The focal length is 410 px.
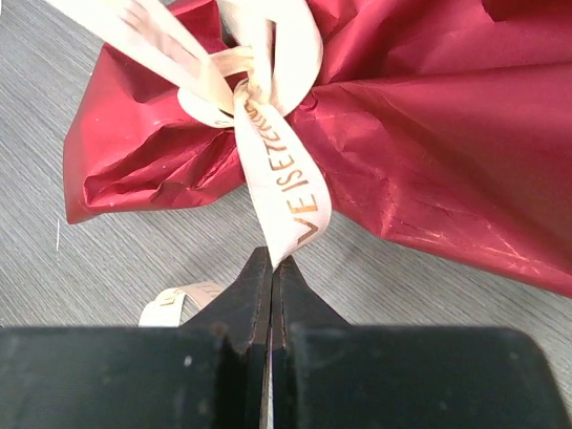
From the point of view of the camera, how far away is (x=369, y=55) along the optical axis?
0.17 metres

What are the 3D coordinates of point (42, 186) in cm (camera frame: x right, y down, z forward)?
(-19.2, -2.2, 31.9)

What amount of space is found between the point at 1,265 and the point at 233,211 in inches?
8.88

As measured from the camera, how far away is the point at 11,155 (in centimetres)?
33.6

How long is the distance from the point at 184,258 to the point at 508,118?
20.2 centimetres

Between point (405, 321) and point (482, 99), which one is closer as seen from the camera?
point (482, 99)

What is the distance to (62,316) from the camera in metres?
0.30

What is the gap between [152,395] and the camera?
0.03 m

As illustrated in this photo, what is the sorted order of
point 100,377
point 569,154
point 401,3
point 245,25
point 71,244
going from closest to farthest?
point 100,377 < point 569,154 < point 401,3 < point 245,25 < point 71,244

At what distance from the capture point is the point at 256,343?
6.8 cm

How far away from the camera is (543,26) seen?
0.449ft

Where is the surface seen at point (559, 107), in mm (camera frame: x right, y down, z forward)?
(72, -28, 108)

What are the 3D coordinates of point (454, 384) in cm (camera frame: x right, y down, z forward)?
(1.3, 1.3, 3.2)

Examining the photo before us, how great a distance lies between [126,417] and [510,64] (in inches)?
6.35

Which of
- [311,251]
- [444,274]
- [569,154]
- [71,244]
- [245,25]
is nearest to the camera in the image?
[569,154]

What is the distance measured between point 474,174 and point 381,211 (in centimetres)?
4.5

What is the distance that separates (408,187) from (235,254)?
119mm

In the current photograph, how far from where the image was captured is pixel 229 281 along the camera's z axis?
0.25 m

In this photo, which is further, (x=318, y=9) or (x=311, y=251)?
(x=311, y=251)

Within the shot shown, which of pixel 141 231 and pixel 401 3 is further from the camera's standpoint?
pixel 141 231

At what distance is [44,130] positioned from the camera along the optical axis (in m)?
0.32

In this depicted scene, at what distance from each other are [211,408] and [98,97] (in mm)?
206

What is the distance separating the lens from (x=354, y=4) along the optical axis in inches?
6.25
